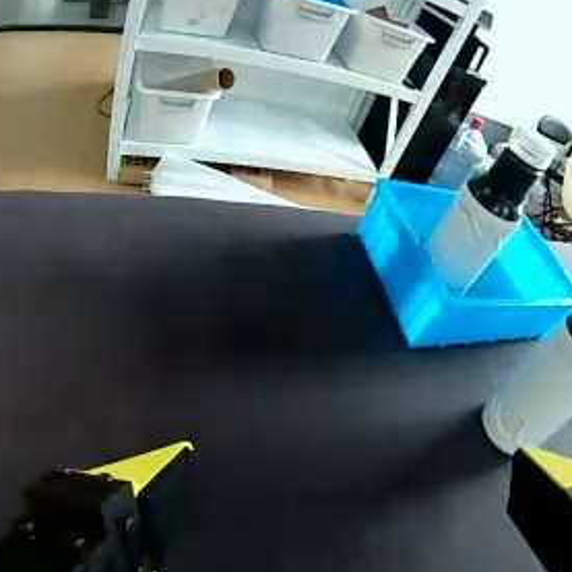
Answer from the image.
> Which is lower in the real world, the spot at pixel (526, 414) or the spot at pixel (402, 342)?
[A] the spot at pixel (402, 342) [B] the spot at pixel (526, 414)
A
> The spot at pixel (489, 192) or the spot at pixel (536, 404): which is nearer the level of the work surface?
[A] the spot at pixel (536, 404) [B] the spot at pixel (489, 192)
A
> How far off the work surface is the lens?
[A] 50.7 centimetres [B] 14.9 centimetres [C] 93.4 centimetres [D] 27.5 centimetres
D
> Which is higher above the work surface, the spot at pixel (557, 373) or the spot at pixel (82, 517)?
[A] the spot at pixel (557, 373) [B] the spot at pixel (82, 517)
B
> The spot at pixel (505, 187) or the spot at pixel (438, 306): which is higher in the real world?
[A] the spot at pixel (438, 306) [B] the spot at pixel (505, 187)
B
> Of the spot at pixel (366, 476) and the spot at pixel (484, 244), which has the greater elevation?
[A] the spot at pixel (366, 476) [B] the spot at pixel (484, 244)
B
